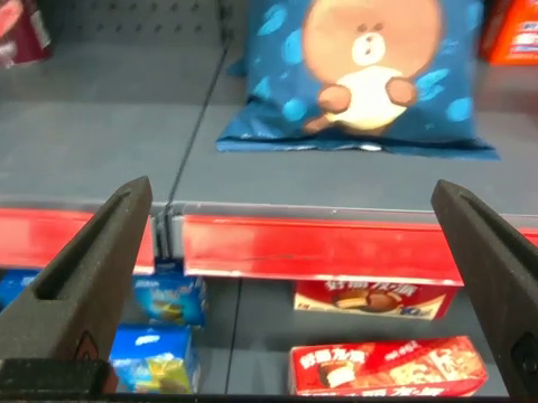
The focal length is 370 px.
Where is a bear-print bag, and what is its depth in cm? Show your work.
Location: (361, 66)
Edges: (247, 79), (473, 79)
Size in pixels = 473 - 247 = 226 px
Actual size ~ 17.0 cm
Depth = focal length * actual size / size in pixels = 370 * 17.0 / 226 = 27.8 cm
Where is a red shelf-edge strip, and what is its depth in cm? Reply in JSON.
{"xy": [15, 239], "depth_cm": 24.8}
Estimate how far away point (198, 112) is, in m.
0.338
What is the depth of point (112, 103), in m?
0.349
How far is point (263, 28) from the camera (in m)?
0.270
